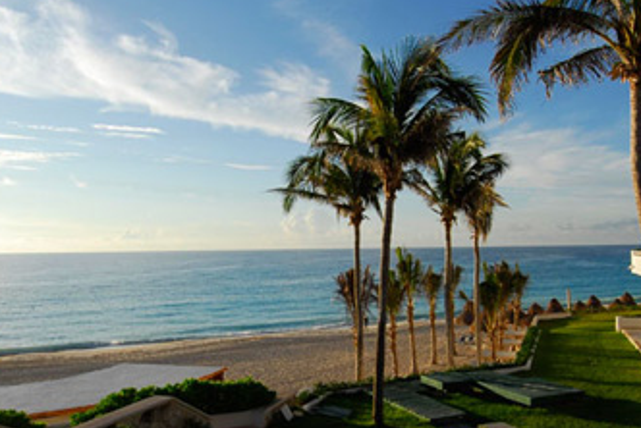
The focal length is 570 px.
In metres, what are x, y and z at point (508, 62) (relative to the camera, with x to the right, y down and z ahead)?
(2.92, -2.32, 8.86)

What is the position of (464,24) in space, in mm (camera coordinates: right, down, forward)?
(2273, -2971, 9088)

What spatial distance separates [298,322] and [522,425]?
5011cm

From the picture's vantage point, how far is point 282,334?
51095 mm

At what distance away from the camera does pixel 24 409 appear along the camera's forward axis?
41.5 ft

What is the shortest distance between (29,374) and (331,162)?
83.5 feet

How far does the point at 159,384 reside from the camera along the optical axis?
14.1 metres

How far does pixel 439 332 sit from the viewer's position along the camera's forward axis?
158 ft

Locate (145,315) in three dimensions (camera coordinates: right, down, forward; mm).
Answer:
(-20849, 12262, 67547)

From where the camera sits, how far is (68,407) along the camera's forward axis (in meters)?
12.7

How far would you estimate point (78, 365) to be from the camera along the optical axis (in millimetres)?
36252

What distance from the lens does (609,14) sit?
342 inches

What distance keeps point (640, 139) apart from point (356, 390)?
12.1 m

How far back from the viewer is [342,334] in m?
48.7

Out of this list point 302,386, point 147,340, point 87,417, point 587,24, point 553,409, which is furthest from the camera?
point 147,340

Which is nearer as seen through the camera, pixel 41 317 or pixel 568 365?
pixel 568 365

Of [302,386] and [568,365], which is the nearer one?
[568,365]

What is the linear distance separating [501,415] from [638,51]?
946 cm

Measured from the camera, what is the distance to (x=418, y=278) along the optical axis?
78.2 ft

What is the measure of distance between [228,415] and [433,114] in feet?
28.6

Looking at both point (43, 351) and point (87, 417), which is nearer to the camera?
point (87, 417)

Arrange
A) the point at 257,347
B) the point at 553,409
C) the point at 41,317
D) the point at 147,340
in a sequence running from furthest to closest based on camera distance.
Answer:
the point at 41,317, the point at 147,340, the point at 257,347, the point at 553,409

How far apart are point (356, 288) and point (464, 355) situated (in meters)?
16.6
